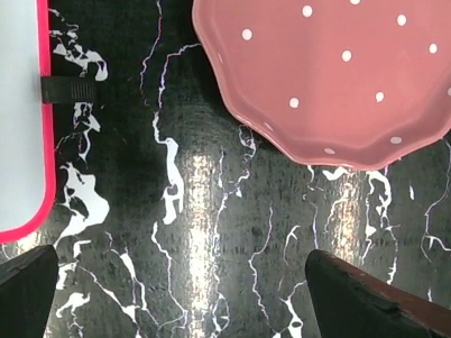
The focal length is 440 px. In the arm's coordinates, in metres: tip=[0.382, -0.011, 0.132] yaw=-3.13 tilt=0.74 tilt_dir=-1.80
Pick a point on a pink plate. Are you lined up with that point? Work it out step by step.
Pink plate: at (355, 33)
Where the gripper would land if it went straight down: (142, 206)
Offset right in the picture ≈ 0.126 m
Offset up in the picture ≈ 0.106 m
Picture right, in the arm's axes = (cos(yaw), sin(yaw)) = (cos(-3.13), sin(-3.13)) = (-1.000, -0.012)
Picture up, in the arm's axes = (-sin(yaw), cos(yaw)) = (0.012, -1.000)
Move = offset right × picture right + offset up × picture up = 0.126 × (-1.000, -0.012) + 0.106 × (0.012, -1.000) = (-0.125, -0.108) m
Target = tip + move = (0.382, -0.011) + (-0.125, -0.108) = (0.257, -0.119) m
Distance to move = √((-0.125)² + (-0.108)²) = 0.165 m
Lined up (within 0.02 m)? 0.165 ≥ 0.02, so no
